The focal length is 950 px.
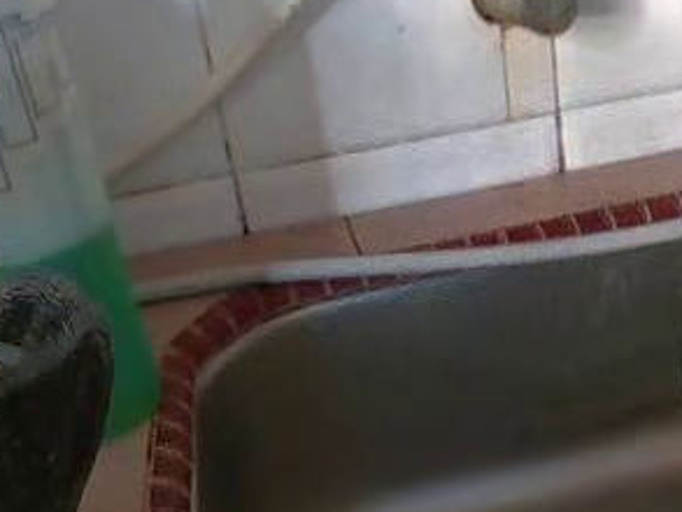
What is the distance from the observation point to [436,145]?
53.5 cm

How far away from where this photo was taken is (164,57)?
49.4 centimetres

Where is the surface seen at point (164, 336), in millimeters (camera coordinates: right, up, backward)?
(-82, -37, -440)

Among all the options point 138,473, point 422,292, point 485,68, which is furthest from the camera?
point 485,68

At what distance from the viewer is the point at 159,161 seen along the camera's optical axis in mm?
514

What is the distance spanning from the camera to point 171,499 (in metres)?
0.331

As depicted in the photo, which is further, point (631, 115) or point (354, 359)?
point (631, 115)

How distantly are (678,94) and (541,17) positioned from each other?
0.144 metres

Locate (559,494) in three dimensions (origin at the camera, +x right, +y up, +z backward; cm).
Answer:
(12.0, -13.0, -51.5)

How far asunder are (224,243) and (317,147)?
0.074 meters

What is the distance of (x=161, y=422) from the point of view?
374mm

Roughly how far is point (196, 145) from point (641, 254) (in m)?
0.242

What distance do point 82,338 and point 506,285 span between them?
1.315ft

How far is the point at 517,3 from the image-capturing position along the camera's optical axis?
45.5cm

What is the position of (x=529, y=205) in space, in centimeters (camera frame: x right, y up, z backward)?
(10.3, 2.8, -51.3)

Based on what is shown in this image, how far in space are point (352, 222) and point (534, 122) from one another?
119mm

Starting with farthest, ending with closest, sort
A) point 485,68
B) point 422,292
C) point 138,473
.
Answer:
point 485,68
point 422,292
point 138,473

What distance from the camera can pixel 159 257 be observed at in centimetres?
52.2

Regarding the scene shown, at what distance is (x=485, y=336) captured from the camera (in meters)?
0.485

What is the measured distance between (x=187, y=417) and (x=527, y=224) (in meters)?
0.208

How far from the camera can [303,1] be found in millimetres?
494

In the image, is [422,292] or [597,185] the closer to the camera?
[422,292]

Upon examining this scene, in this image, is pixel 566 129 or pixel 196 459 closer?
pixel 196 459
